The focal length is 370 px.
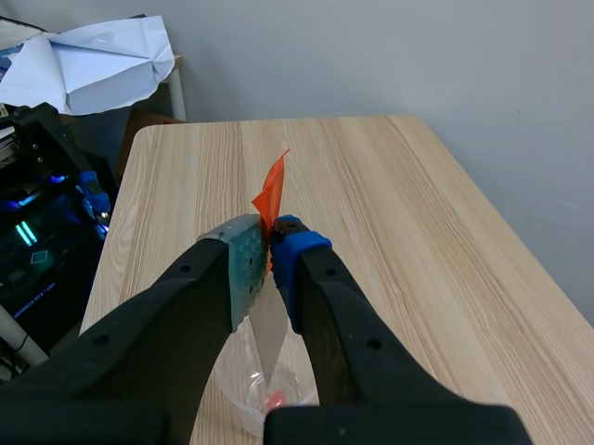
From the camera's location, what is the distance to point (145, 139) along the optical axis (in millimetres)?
683

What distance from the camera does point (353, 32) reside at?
706mm

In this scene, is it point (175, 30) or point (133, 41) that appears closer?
point (133, 41)

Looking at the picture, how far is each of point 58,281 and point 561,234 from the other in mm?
1324

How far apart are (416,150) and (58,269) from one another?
3.404 feet

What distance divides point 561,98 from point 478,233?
0.321 meters

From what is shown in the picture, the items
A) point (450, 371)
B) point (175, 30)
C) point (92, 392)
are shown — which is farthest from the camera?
point (175, 30)

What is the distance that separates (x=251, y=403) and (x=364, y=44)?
0.660 meters

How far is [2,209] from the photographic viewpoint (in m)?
0.918

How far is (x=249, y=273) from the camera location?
0.117 metres

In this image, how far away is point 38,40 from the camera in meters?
0.756

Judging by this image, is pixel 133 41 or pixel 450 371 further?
pixel 133 41

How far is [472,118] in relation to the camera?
0.717 m

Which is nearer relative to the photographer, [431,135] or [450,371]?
[450,371]

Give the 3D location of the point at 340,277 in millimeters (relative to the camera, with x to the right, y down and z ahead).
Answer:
(9, 14, 88)

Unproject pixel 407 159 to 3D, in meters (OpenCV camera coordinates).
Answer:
(0.192, -0.111, 0.665)

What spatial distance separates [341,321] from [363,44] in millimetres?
747

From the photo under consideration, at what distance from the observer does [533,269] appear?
19.44 inches

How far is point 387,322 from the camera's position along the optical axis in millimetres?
428

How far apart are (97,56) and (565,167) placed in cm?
99.4

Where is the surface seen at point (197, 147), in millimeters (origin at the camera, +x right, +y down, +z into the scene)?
(-195, -134, 670)

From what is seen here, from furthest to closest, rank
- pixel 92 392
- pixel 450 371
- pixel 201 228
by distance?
pixel 201 228 > pixel 450 371 > pixel 92 392

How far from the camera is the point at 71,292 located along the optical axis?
3.595ft
